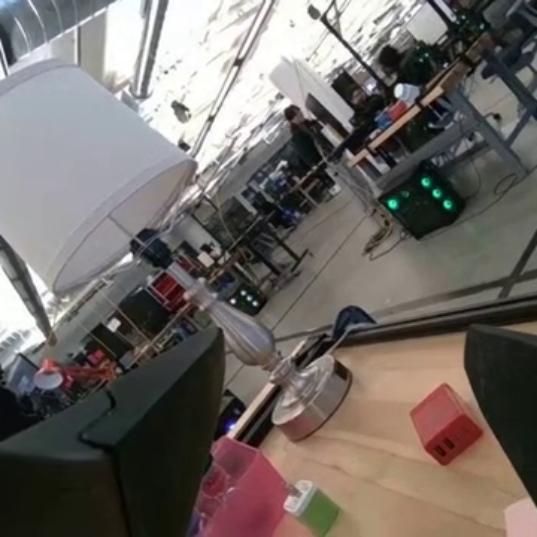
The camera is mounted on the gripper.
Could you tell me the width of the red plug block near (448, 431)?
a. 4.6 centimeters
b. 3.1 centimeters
a

